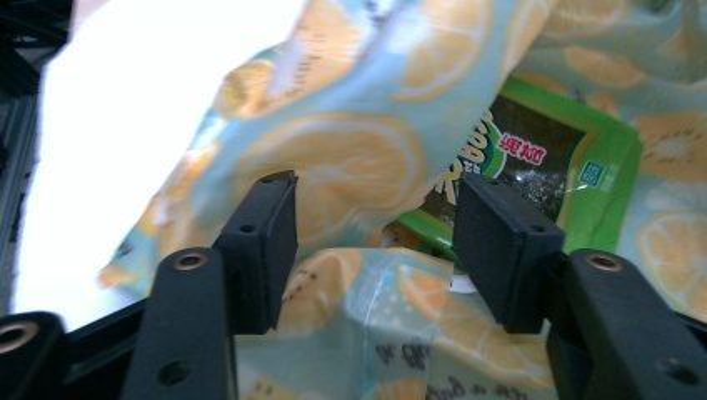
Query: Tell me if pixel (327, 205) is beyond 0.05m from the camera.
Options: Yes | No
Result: Yes
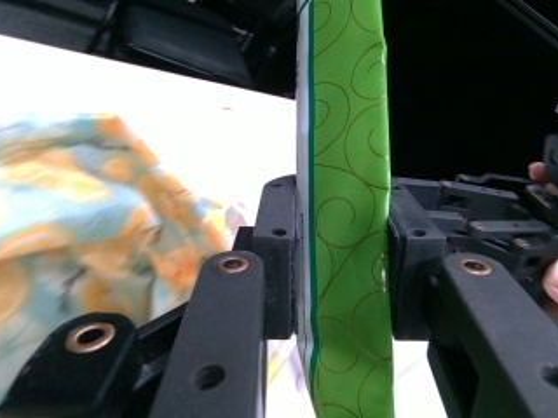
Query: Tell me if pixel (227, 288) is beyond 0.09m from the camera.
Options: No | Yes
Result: No
